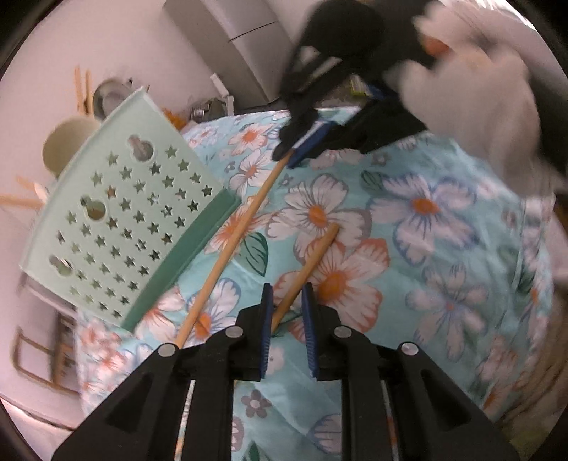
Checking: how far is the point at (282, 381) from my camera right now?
Maybe 9.6 cm.

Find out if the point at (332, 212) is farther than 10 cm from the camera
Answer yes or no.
Yes.

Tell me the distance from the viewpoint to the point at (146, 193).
The depth is 14.3 cm.

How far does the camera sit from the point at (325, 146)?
It's roughly 16.3 cm from the lens.

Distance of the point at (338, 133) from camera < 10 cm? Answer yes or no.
No.

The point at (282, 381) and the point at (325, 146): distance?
Around 16.6 cm, point to point.

